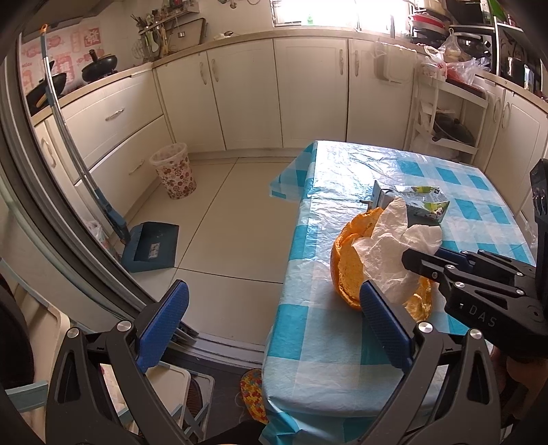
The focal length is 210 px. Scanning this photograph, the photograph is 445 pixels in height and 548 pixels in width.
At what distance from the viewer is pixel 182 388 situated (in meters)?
0.377

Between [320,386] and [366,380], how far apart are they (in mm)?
42

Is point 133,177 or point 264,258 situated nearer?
point 264,258

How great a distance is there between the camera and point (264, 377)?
0.496ft

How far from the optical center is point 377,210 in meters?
0.202

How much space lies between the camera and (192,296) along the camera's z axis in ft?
2.254

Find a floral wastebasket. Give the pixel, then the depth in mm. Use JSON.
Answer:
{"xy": [174, 171], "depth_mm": 982}

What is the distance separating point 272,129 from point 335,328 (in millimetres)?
1158

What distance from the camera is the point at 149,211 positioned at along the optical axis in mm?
1042

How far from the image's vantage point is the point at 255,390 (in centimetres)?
41.1

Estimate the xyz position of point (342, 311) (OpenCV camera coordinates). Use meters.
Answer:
(0.070, 0.089, 0.191)

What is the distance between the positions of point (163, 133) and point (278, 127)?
0.741 meters

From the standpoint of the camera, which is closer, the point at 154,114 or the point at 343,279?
the point at 343,279

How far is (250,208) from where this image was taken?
3.245ft

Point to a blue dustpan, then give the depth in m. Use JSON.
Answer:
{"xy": [150, 246], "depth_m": 0.846}

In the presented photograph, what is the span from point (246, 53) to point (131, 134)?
0.753m

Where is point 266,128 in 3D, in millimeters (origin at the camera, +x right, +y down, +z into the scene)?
(-36, -547, 1143)

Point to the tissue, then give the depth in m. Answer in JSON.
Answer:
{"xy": [390, 246], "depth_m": 0.163}

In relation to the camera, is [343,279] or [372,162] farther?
[372,162]

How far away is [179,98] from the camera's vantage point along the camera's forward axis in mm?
1043
